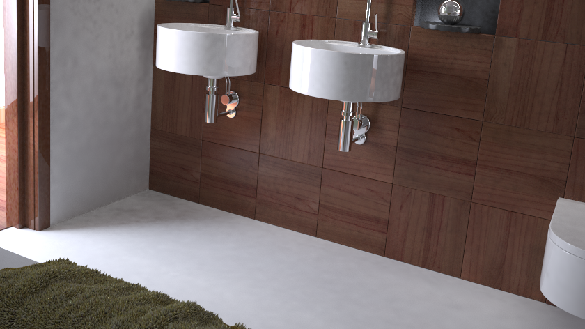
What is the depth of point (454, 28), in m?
2.291
